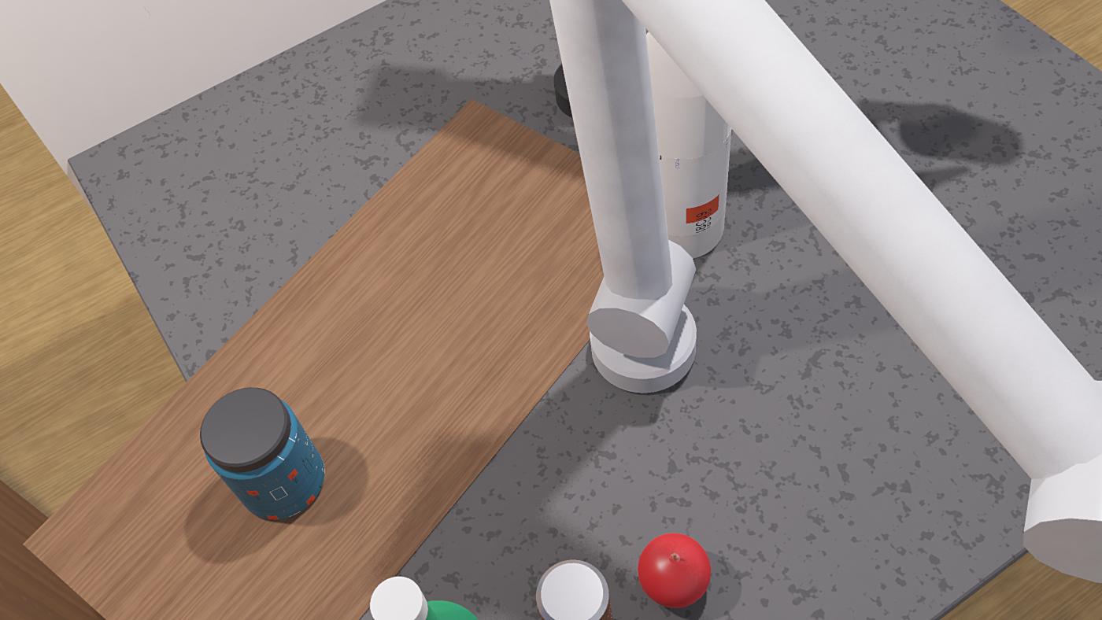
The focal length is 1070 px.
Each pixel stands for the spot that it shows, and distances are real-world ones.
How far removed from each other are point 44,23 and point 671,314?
72.4 centimetres

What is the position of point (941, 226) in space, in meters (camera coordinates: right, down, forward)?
(0.205, -0.044, 0.562)

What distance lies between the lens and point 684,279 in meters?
0.943

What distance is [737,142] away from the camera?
1.167m

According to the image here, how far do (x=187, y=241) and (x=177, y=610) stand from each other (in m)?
0.411

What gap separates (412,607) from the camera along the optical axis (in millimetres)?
610

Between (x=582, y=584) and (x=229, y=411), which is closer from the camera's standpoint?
(x=582, y=584)

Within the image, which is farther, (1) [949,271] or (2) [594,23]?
(2) [594,23]

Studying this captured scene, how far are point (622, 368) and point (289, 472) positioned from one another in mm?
309

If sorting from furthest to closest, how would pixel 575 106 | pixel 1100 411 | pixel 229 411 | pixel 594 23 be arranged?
pixel 229 411
pixel 575 106
pixel 594 23
pixel 1100 411

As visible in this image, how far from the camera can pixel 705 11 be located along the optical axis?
1.874 feet

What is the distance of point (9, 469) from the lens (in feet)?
6.661

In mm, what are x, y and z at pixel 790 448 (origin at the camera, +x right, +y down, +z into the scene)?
(216, 125, 967)

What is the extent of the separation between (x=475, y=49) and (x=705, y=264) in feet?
1.358

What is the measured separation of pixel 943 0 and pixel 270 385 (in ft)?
2.885

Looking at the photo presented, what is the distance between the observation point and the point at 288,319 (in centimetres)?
109.2

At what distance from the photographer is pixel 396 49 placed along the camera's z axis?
4.251 feet

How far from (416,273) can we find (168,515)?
33.4cm

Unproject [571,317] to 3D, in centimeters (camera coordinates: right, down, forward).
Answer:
(2.1, 0.7, 106.2)

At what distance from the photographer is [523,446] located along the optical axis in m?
0.992

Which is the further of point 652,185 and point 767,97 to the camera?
point 652,185

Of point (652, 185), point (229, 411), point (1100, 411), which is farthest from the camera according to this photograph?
point (229, 411)

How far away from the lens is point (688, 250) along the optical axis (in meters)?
1.075
